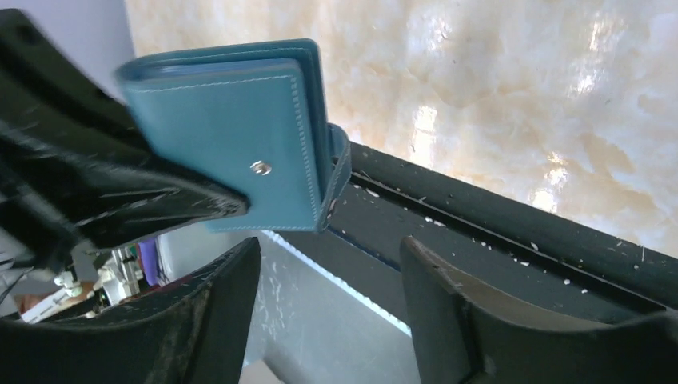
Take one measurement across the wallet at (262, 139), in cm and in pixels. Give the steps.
Physical span ≈ 8.8 cm
Opposite edges: (153, 151), (342, 131)
Apparent span = √((342 - 153)² + (151 - 131)²) = 190 px
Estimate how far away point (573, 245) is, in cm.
21.3
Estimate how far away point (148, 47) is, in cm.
57.5
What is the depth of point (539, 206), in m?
0.217
